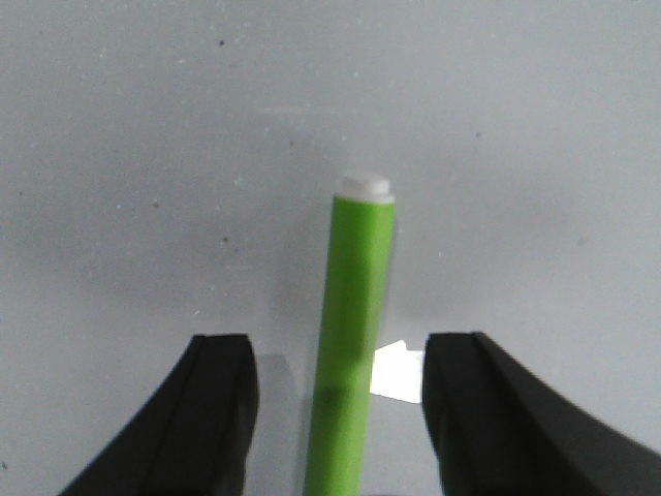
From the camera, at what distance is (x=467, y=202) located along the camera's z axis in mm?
138

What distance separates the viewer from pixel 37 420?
150 mm

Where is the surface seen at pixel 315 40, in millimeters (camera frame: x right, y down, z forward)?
(-5, -50, 130)

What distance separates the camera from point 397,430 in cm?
15.1

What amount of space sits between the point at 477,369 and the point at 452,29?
85mm

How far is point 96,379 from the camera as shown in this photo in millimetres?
148

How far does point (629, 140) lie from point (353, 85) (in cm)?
7.5

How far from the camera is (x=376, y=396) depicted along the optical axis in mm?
149

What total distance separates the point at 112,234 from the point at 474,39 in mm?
109

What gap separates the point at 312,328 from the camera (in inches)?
5.71

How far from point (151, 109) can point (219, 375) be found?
0.250 ft

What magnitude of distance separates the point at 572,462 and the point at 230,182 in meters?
0.102

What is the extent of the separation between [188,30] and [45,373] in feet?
0.342

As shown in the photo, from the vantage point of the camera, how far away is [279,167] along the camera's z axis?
13.6cm

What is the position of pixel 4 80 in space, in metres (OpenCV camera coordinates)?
(-0.086, -0.041, 0.132)

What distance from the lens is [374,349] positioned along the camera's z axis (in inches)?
5.69

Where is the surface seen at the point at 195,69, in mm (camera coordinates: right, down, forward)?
(-36, -43, 132)

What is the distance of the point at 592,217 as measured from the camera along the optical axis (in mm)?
139
